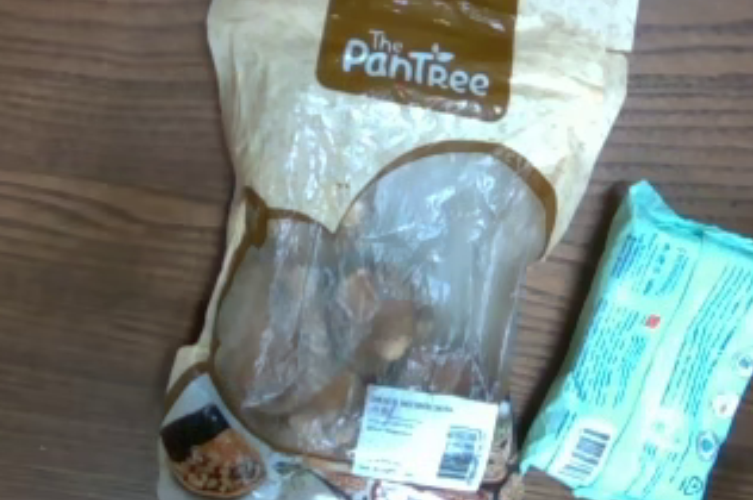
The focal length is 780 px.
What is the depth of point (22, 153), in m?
0.307
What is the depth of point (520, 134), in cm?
28.4
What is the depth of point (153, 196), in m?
0.311
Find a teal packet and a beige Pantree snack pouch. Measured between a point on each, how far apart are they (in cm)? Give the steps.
Teal packet: pixel (694, 284), depth ≈ 29.2 cm
Beige Pantree snack pouch: pixel (422, 77), depth ≈ 28.0 cm
Gap across the image ≈ 12.8 cm
Depth gap = 29.2 - 28.0 = 1.2 cm
Total distance = √(gap across the image² + depth gap²) = √(12.8² + 1.2²) = 12.9 cm
